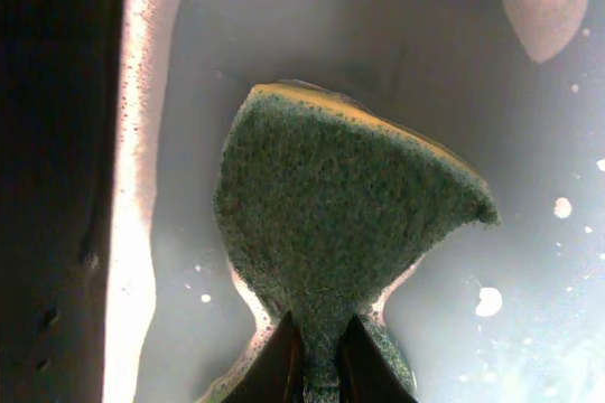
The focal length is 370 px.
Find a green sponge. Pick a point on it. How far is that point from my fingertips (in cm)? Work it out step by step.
Where the fingertips would meet: at (317, 331), depth ≈ 9.5 cm
Green sponge: at (344, 194), depth ≈ 8.1 cm
Forward = object depth - fingertip depth = 8.1 - 9.5 = -1.4 cm
Right of the fingertips ≈ 0.6 cm
Down from the fingertips ≈ -3.6 cm
Straight-line distance = sqrt(forward^2 + right^2 + down^2) = sqrt((-1.4)^2 + 0.6^2 + (-3.6)^2) = 3.9 cm
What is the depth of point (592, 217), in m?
0.102
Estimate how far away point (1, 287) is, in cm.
7.2
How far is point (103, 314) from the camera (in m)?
0.109
